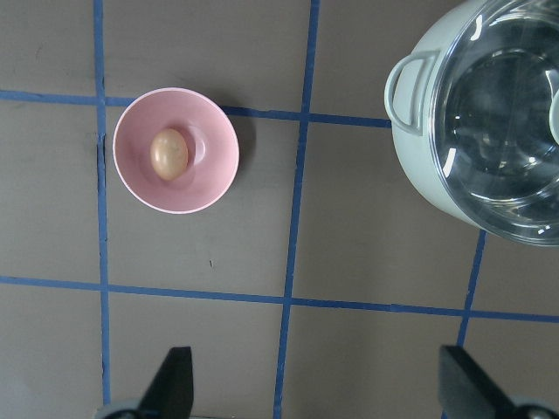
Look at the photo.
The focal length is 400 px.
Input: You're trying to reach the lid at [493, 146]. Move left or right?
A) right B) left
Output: A
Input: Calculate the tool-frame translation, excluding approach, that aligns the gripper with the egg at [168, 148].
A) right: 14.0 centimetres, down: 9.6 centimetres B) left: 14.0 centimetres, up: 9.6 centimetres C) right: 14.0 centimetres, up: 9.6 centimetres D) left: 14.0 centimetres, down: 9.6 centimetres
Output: B
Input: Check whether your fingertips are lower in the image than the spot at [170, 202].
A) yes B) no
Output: A
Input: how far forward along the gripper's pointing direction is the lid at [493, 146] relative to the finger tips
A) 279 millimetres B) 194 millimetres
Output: A
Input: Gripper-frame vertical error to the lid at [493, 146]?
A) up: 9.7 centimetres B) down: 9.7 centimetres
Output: A
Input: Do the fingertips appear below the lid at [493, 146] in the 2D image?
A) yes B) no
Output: A
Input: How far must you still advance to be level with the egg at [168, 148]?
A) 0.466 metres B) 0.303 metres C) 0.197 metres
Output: B
